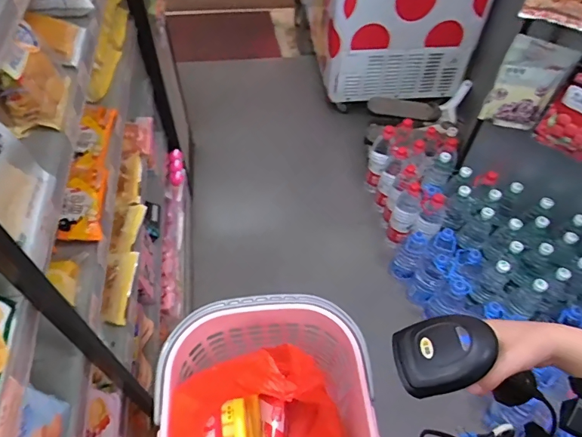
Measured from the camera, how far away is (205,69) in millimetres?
2037

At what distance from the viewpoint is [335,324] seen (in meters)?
0.681

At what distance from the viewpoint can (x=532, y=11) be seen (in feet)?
3.206

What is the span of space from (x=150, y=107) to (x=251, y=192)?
0.955 metres

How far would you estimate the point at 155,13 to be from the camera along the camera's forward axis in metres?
1.128

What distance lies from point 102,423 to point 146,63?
934mm

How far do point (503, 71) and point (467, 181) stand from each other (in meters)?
0.412

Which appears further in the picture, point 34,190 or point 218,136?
point 218,136

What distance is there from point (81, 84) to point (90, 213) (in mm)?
204

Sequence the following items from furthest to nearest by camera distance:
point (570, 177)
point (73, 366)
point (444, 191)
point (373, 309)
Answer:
point (373, 309) → point (444, 191) → point (570, 177) → point (73, 366)

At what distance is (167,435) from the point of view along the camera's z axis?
58.2 cm

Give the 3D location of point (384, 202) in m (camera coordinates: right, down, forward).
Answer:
(0.353, -0.059, 1.604)

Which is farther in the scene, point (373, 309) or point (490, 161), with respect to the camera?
point (373, 309)

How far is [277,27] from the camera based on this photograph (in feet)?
8.734

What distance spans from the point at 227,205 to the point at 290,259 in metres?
0.428

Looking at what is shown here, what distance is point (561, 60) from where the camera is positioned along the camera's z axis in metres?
1.076

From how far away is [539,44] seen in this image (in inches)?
40.78

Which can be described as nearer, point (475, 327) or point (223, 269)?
point (475, 327)

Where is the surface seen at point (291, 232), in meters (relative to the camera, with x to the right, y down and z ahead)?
(0.005, 0.074, 2.196)

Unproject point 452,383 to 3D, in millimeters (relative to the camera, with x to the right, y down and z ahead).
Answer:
(146, 148, 377)

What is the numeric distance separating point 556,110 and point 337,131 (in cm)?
101.4

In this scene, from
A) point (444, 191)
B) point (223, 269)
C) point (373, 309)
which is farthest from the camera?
point (223, 269)

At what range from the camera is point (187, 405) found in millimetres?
601
